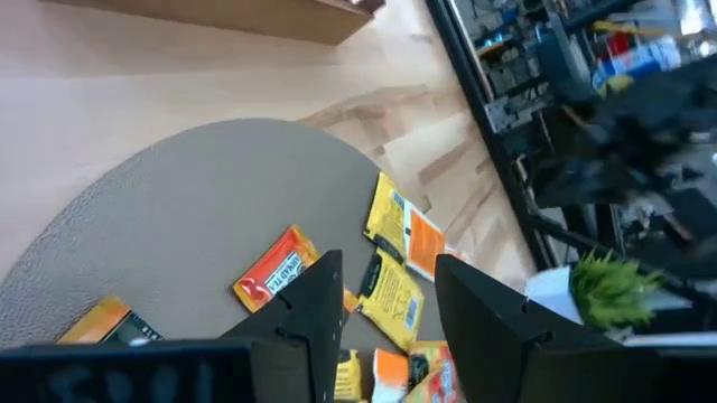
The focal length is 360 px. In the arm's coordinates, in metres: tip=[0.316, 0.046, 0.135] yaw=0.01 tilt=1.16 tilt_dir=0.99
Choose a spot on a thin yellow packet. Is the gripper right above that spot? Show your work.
Thin yellow packet: at (384, 223)
Where the gripper would land: (181, 323)
Error right in the image: about 0.152 m
Error up in the image: about 0.109 m
Image right, in the arm's axes = (cos(yaw), sin(yaw)) = (cos(0.01), sin(0.01)) = (1.000, 0.010)
Image up, in the arm's axes = (-sin(yaw), cos(yaw)) = (-0.010, 1.000)
Move = error right * image right + error up * image up = 0.152 * (1.000, 0.010) + 0.109 * (-0.010, 1.000) = (0.151, 0.111) m
New position = tip + move = (0.316, 0.046) + (0.151, 0.111) = (0.467, 0.157) m
Distance to move = sqrt(0.151^2 + 0.111^2) = 0.187 m
Lined up (within 0.02 m)? 0.187 >= 0.02, so no
